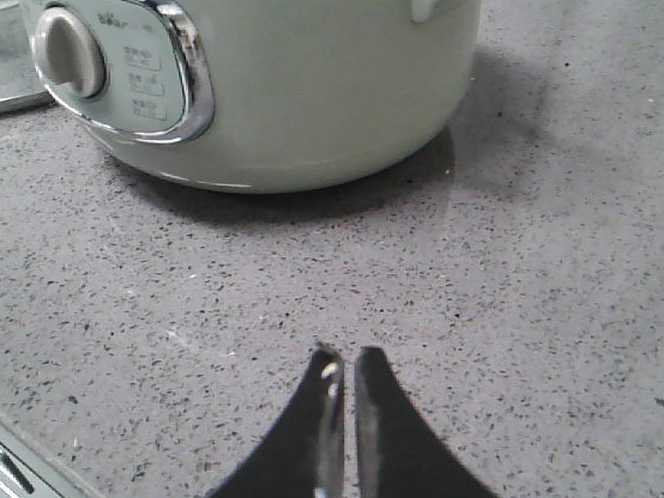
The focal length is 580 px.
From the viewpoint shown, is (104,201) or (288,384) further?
(104,201)

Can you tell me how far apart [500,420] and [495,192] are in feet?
0.461

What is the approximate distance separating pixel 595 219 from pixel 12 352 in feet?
0.922

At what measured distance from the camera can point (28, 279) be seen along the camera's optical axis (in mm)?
279

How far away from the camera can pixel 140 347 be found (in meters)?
0.250

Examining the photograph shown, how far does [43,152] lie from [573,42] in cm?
39.2

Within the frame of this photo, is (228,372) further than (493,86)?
No

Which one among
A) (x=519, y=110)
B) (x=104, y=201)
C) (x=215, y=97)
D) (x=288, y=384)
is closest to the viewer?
(x=288, y=384)

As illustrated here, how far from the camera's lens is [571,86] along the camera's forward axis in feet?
1.338

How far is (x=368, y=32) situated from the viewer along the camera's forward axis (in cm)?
25.2

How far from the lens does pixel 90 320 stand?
261 millimetres

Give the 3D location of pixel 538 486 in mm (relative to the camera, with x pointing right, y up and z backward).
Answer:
(71, -82, -205)

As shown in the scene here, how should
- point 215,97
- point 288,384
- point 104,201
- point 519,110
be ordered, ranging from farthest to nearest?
1. point 519,110
2. point 104,201
3. point 215,97
4. point 288,384

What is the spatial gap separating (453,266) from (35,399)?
18.6cm

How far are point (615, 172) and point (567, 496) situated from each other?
20.1cm

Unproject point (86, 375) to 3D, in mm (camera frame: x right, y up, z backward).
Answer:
(-98, -50, -241)

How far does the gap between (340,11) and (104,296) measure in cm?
16.3

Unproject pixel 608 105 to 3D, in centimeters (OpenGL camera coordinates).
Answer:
(18.5, 9.6, -38.9)

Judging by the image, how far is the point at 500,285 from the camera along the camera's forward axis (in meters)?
0.272

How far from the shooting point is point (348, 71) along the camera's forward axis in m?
0.259

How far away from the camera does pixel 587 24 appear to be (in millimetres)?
482

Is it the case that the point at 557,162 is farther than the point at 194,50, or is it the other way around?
the point at 557,162

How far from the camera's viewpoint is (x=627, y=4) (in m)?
0.513
